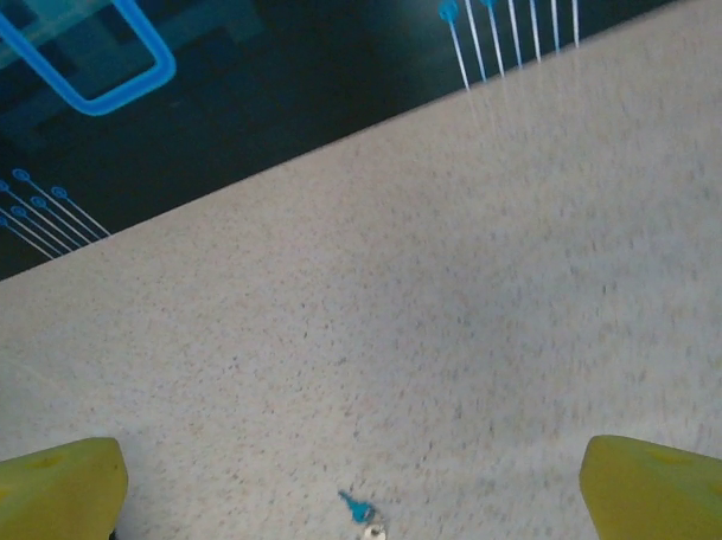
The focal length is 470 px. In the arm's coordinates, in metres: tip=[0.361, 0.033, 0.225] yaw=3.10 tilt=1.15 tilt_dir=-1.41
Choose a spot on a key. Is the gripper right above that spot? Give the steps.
Key: at (375, 535)
Where the gripper would land: below the picture
Offset right in the picture ≈ -0.078 m
Offset up in the picture ≈ 0.022 m
Picture right, in the arm's axes = (cos(yaw), sin(yaw)) = (cos(3.10), sin(3.10)) = (-0.999, 0.042)
Picture up, in the arm's axes = (-sin(yaw), cos(yaw)) = (-0.042, -0.999)
Move = offset right × picture right + offset up × picture up = -0.078 × (-0.999, 0.042) + 0.022 × (-0.042, -0.999) = (0.077, -0.025) m
Target = tip + move = (0.361, 0.033) + (0.077, -0.025) = (0.438, 0.008) m
Distance to move = √(0.077² + (-0.025)²) = 0.081 m
Lined up (within 0.02 m)? 0.081 ≥ 0.02, so no
